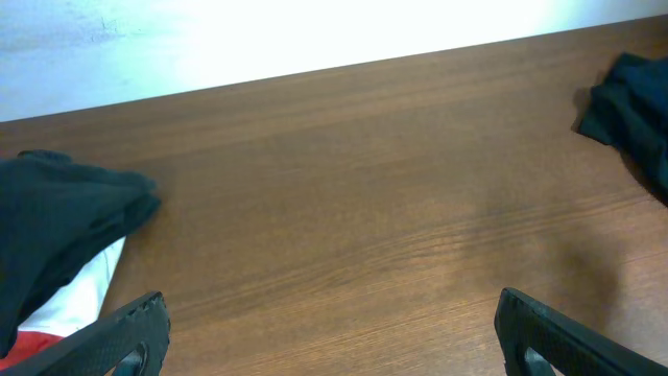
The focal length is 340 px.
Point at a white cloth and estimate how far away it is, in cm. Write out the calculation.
Location: (70, 309)
Edges: (71, 283), (99, 313)
Size in the image = √((99 − 71)² + (313 − 283)²) = 41 px
Real size ≈ 4.6 cm
Distance from the camera = focal length × real size ÷ size in the image = 340 × 4.6 ÷ 41 = 38.1 cm
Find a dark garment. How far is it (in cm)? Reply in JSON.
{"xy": [624, 121], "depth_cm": 53.9}
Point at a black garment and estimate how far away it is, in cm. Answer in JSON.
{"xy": [73, 205], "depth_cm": 36.8}
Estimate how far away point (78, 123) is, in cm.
57.0
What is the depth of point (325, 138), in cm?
55.7
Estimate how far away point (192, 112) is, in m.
0.587
